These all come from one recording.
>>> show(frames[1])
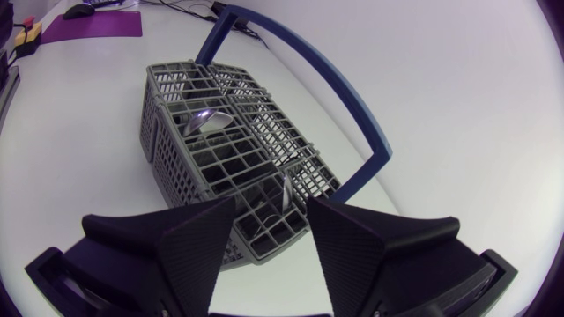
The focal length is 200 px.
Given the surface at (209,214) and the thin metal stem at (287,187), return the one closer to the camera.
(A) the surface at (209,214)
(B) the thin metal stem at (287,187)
(A)

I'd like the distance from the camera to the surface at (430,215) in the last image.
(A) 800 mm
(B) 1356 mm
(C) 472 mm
(C)

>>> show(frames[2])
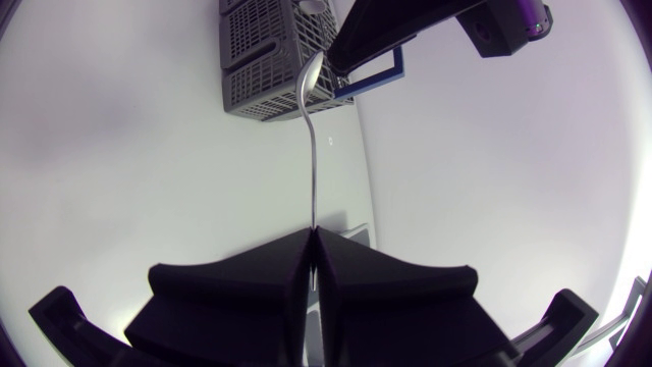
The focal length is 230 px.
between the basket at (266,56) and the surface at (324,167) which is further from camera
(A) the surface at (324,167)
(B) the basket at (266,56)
(A)

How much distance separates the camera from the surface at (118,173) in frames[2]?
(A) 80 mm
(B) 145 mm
(B)

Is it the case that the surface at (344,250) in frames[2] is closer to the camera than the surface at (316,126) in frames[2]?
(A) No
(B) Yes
(B)

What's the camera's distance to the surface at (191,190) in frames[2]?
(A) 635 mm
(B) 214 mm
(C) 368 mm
(B)

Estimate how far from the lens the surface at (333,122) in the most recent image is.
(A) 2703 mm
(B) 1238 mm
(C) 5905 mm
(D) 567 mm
(D)

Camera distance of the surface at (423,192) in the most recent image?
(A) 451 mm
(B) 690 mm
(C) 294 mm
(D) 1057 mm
(B)

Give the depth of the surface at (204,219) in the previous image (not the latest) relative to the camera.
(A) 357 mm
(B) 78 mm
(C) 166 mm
(B)

